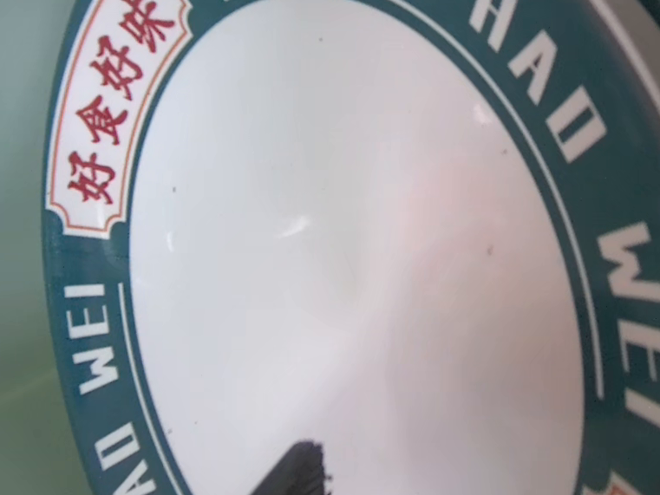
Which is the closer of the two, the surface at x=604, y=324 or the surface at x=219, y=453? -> The surface at x=604, y=324
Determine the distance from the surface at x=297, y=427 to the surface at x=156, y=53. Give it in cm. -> 8.4 cm
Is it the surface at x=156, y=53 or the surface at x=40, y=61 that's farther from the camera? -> The surface at x=40, y=61
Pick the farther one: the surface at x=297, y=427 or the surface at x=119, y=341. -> The surface at x=119, y=341
